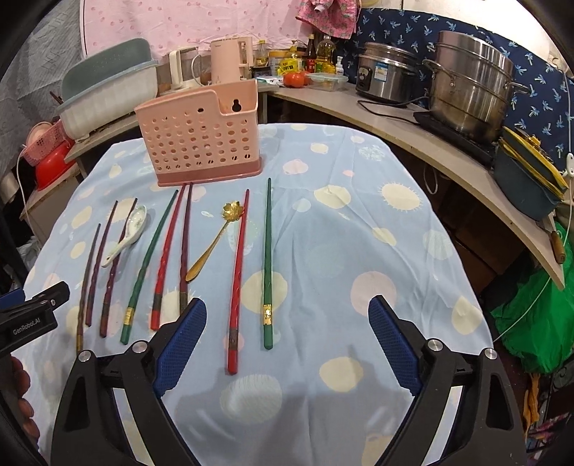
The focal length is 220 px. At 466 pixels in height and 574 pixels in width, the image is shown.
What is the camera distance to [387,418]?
12.4 centimetres

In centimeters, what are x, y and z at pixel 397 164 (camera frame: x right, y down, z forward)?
(20.1, -14.2, 35.9)

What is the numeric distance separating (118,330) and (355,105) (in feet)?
2.686

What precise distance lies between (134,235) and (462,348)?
41.1 cm

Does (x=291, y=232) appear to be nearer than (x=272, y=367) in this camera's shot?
No

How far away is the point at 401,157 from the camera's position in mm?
473

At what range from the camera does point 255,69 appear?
2.815ft

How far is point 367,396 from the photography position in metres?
0.139

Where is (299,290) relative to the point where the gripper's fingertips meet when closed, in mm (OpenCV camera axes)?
(10, 10, 81)

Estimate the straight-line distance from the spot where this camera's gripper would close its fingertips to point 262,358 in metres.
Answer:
0.076

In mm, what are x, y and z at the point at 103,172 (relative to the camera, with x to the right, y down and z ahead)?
(-431, -161, 366)

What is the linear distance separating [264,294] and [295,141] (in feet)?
1.069

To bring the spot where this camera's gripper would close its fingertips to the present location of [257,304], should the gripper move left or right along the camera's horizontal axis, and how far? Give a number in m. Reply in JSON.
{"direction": "left", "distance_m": 0.030}

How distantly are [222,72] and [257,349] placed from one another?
1012 millimetres

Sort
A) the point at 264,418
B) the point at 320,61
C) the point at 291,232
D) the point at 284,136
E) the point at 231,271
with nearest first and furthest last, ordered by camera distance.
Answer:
the point at 264,418 → the point at 231,271 → the point at 291,232 → the point at 284,136 → the point at 320,61

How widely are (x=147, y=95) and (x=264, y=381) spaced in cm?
88.0

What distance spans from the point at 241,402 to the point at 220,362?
0.131 ft

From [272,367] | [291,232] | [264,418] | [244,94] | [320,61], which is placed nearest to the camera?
[264,418]

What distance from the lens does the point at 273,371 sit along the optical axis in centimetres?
15.9

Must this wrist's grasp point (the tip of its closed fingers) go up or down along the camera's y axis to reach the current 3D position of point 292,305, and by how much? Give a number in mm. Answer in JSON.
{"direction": "down", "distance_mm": 22}

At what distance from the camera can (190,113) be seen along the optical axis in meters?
0.248

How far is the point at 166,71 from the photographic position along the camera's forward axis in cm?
65.8

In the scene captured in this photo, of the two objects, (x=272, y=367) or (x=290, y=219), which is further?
(x=290, y=219)

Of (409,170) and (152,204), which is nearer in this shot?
(152,204)

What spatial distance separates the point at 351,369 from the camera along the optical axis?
0.157 meters

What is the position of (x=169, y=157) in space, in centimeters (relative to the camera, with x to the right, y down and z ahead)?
(-18.8, -13.3, 30.0)

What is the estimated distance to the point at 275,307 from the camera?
199 mm
